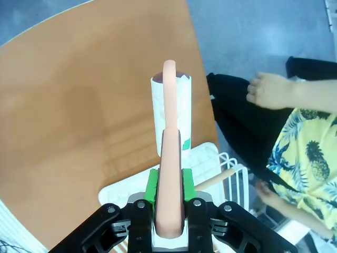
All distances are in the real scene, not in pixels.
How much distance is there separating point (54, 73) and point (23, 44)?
95 mm

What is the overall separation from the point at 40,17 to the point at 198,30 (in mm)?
1050

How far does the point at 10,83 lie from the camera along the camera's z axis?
0.28 metres

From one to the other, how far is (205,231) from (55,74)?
357 mm

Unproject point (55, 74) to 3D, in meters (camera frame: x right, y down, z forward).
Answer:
(-0.213, -0.103, 0.307)

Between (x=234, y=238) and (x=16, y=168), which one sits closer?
(x=234, y=238)

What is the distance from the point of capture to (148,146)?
1.385 ft

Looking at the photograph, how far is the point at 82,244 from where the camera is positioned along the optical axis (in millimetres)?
70

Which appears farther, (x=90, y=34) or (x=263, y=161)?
(x=263, y=161)

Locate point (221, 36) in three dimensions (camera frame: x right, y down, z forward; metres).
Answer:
(0.400, -0.688, 1.267)

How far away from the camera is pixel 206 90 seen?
0.42 metres

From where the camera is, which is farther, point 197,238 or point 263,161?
point 263,161

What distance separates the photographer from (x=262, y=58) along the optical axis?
1436mm

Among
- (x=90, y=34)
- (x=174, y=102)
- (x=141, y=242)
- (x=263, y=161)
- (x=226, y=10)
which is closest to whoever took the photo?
(x=141, y=242)

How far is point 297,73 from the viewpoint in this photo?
145.6 cm

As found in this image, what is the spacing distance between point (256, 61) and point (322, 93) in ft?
4.15

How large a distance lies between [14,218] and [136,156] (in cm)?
39.6

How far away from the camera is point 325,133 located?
1.153ft

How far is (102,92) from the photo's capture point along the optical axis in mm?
351

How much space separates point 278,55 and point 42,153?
1.88 meters

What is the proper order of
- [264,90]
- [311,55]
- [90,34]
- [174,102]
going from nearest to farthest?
[174,102]
[90,34]
[264,90]
[311,55]

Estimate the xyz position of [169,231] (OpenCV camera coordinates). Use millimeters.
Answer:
(0, 56, 94)

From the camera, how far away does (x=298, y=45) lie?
155.0cm
